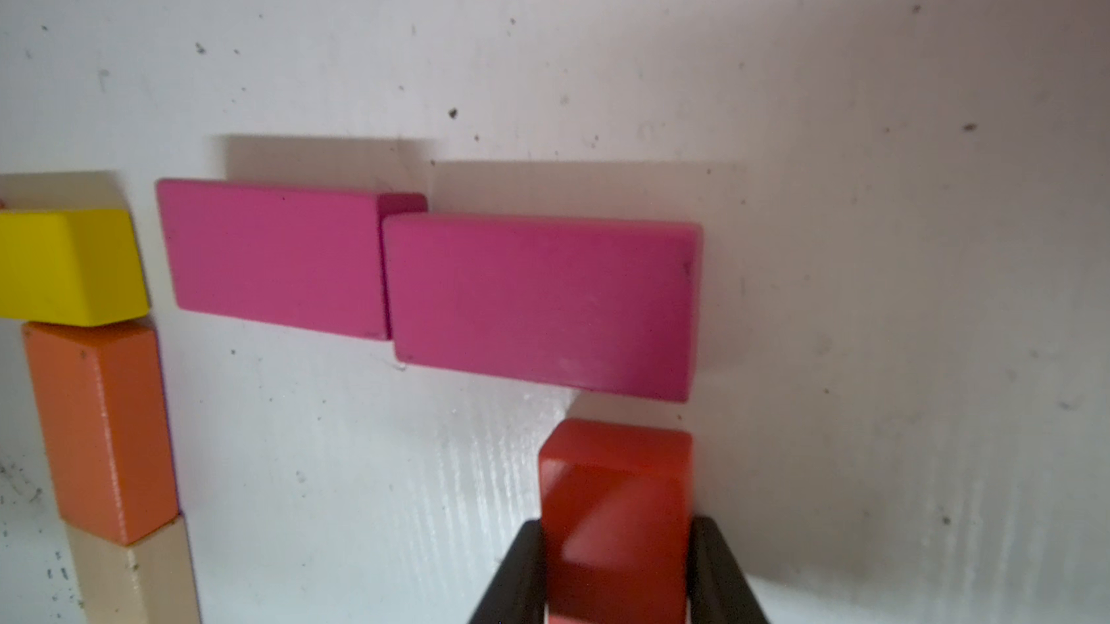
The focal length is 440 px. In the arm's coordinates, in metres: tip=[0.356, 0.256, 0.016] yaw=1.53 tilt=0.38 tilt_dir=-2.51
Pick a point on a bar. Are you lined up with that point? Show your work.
Bar: pixel (540, 301)
Spot straight below the gripper: (610, 551)
Gap right in the picture: about -0.012 m
Gap up in the picture: about 0.052 m
Picture right, in the arm's axes = (cos(yaw), sin(yaw)) = (cos(1.53), sin(1.53)) = (0.041, 0.999)
Picture up, in the arm's axes = (-sin(yaw), cos(yaw)) = (-0.999, 0.041)
Move = gap right * picture right + gap up * picture up = -0.012 * (0.041, 0.999) + 0.052 * (-0.999, 0.041) = (-0.052, -0.010) m
Goal = tip + move = (0.356, 0.256) + (-0.052, -0.010) = (0.304, 0.246) m
Length of the move = sqrt((-0.052)^2 + (-0.010)^2) = 0.053 m
Lined up (within 0.02 m)? 0.053 >= 0.02, so no
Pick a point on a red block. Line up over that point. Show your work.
Red block: pixel (615, 491)
Spot straight below the gripper: (610, 551)
Gap right in the picture: about 0.002 m
Gap up in the picture: about 0.018 m
Picture right, in the arm's axes = (cos(yaw), sin(yaw)) = (cos(1.53), sin(1.53)) = (0.041, 0.999)
Picture up, in the arm's axes = (-sin(yaw), cos(yaw)) = (-0.999, 0.041)
Move = gap right * picture right + gap up * picture up = 0.002 * (0.041, 0.999) + 0.018 * (-0.999, 0.041) = (-0.018, 0.003) m
Goal = tip + move = (0.356, 0.256) + (-0.018, 0.003) = (0.338, 0.259) m
Length of the move = sqrt((-0.018)^2 + 0.003^2) = 0.018 m
Lined up before moving (within 0.02 m)? 0.018 < 0.02, so yes
